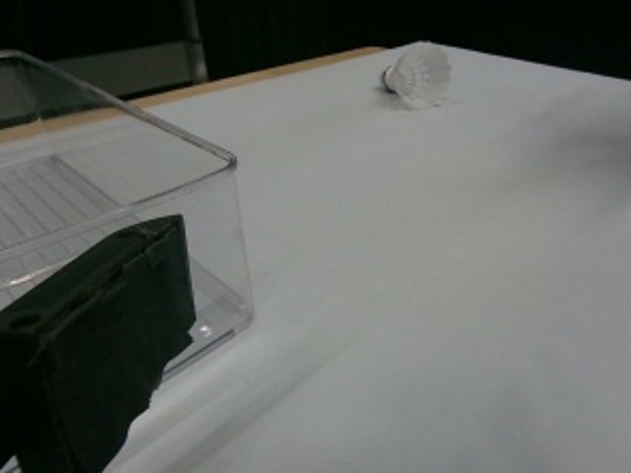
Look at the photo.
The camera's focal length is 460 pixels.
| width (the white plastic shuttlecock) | 59 millimeters |
